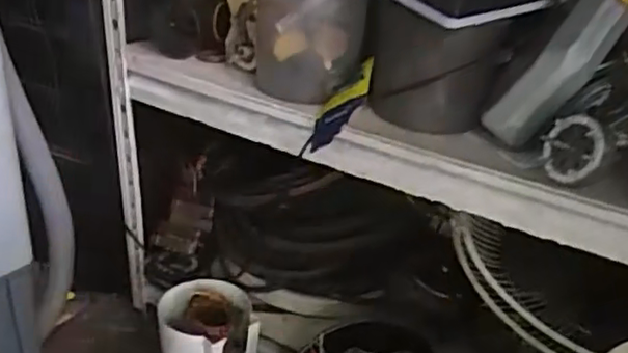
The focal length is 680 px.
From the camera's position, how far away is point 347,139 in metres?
0.737

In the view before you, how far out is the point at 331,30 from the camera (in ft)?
2.630

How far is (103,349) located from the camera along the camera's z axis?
104.3cm

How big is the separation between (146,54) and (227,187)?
0.242 m

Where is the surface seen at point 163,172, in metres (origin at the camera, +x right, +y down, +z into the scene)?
(-0.229, -0.004, 1.050)

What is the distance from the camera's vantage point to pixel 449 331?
0.956 metres

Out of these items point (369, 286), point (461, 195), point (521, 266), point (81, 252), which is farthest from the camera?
point (81, 252)

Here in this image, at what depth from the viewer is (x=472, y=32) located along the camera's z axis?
0.704 metres

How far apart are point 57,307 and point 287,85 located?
0.559 m

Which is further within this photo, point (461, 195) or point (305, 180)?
point (305, 180)

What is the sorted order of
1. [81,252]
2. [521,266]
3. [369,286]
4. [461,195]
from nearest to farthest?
1. [461,195]
2. [521,266]
3. [369,286]
4. [81,252]

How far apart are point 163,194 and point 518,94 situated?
0.604 meters

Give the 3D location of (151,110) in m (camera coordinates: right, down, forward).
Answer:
(-0.215, -0.086, 0.919)

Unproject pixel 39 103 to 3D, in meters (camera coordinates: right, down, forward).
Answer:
(-0.414, -0.109, 1.058)

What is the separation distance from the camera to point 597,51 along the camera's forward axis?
69.4cm

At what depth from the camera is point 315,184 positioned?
0.948m

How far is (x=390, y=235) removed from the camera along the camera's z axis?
957mm

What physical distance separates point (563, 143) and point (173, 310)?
55.4cm

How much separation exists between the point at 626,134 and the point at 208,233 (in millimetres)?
647

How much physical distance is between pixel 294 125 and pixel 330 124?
80mm

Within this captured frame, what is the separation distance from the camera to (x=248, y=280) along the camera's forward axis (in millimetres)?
982

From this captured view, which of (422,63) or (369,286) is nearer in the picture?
(422,63)
